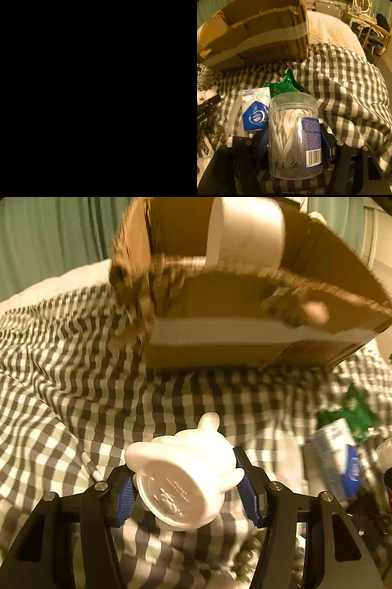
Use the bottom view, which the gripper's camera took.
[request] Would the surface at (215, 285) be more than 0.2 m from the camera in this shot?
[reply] no
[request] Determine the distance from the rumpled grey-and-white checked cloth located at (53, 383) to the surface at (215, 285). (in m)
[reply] roughly 0.192 m
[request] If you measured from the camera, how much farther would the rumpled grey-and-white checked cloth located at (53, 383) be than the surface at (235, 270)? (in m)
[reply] roughly 0.091 m
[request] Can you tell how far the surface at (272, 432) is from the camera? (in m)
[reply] roughly 0.147 m
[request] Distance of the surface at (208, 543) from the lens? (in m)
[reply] roughly 0.095 m
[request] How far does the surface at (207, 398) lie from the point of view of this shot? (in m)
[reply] roughly 0.162 m
